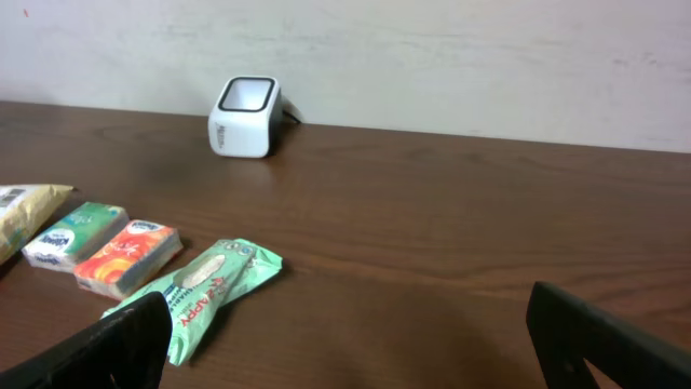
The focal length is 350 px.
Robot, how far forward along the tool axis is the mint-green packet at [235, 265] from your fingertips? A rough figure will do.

17 cm

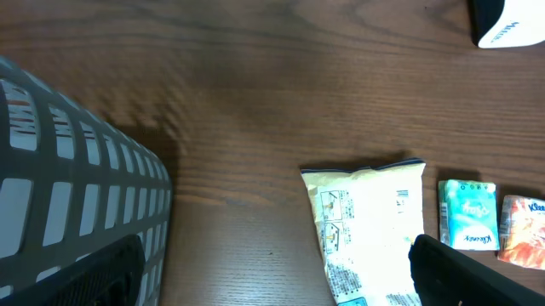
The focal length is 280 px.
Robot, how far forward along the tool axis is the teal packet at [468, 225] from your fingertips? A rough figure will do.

16 cm

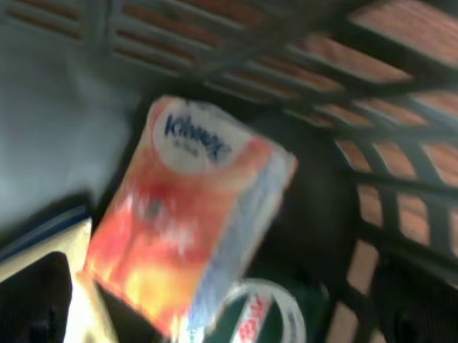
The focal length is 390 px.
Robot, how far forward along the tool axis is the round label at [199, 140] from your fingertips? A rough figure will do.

5 cm

